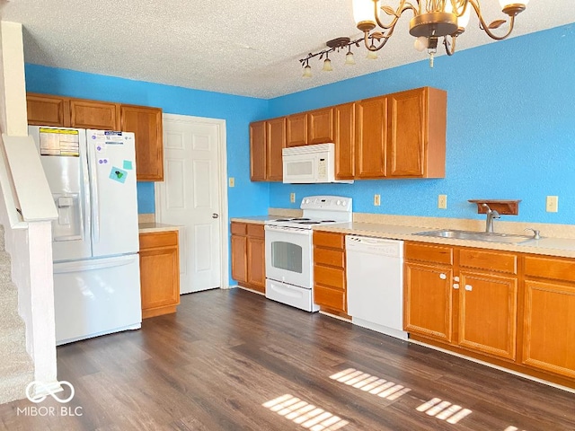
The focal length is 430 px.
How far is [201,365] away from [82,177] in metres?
1.77

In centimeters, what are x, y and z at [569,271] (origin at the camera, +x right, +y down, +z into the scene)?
(167, 33, 253)

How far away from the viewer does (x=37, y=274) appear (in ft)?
8.71

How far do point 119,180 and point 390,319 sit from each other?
2.56 metres

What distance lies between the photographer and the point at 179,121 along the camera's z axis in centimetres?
494

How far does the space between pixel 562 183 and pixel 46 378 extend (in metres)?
3.74

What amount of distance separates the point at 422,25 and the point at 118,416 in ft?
8.12

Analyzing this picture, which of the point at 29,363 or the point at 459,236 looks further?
the point at 459,236

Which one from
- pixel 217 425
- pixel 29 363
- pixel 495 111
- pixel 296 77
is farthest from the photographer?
pixel 296 77

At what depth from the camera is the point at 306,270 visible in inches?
169

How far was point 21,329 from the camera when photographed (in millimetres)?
2900

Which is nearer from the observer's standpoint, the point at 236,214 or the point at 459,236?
the point at 459,236

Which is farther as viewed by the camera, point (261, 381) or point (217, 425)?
point (261, 381)

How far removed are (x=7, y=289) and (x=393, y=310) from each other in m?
2.92

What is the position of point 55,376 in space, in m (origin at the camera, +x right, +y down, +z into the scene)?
(-1.48, 1.03, 2.74)

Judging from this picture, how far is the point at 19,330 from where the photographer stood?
289 cm

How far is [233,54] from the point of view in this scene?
3.69 metres

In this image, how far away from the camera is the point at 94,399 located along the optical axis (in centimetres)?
259

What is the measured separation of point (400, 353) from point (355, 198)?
1820 millimetres

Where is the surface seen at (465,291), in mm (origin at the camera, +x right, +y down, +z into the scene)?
(1266, 539, 3037)

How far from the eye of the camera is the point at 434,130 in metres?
3.64

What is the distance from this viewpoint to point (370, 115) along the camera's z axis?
3.97 m

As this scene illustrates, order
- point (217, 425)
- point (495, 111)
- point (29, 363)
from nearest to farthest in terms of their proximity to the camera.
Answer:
point (217, 425)
point (29, 363)
point (495, 111)
